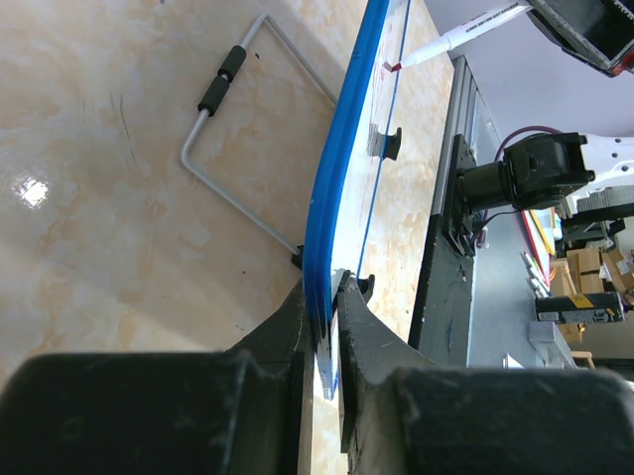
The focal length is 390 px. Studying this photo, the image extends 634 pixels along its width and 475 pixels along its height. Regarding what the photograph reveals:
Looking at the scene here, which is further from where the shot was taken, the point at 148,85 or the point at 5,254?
the point at 148,85

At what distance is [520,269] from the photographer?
2.579 ft

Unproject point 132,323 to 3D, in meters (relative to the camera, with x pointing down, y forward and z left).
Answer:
(0.040, 0.181, 0.086)

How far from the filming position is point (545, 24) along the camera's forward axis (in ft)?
0.741

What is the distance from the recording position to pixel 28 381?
0.033 metres

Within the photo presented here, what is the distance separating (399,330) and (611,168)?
31.7cm

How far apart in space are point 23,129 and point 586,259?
4459 millimetres

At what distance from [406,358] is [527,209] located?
0.484 m

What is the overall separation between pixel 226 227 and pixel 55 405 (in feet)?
0.669

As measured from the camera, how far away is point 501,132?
813 millimetres

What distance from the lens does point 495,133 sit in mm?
802

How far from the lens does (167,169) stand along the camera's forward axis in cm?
20.7

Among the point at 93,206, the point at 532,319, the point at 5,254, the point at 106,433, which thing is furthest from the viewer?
the point at 532,319

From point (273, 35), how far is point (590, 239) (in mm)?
4769

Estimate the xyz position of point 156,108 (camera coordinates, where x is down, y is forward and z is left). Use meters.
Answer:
(-0.069, 0.208, 0.086)

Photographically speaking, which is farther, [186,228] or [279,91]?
[279,91]

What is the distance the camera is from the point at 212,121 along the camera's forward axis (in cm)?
23.7

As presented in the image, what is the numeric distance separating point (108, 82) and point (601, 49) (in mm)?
271

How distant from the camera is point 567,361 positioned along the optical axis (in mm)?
783

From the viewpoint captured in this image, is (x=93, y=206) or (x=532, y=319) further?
(x=532, y=319)

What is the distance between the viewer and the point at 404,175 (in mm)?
440

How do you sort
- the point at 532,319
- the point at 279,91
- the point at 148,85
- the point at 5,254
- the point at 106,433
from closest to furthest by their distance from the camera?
the point at 106,433
the point at 5,254
the point at 148,85
the point at 279,91
the point at 532,319

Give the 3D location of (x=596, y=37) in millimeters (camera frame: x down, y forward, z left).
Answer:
(-115, 218, -161)
